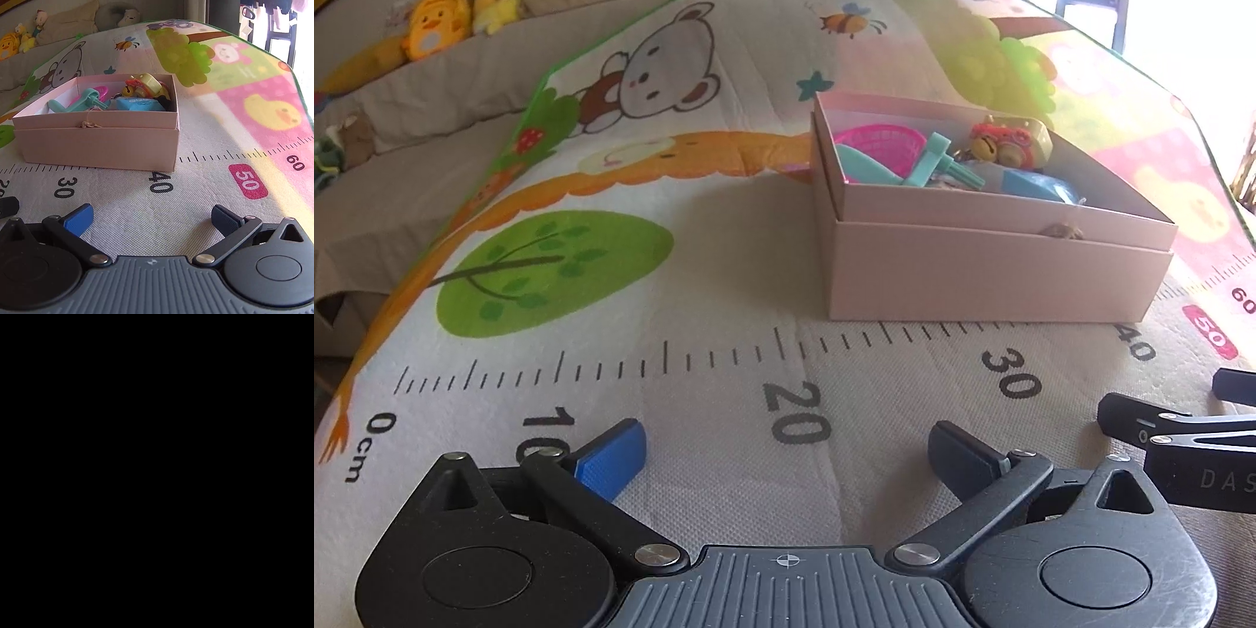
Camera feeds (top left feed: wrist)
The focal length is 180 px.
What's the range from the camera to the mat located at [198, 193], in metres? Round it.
about 0.17 metres
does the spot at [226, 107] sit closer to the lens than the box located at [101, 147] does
no
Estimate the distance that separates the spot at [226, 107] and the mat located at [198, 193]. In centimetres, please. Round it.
about 23 centimetres
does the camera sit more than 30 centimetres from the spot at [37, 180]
no
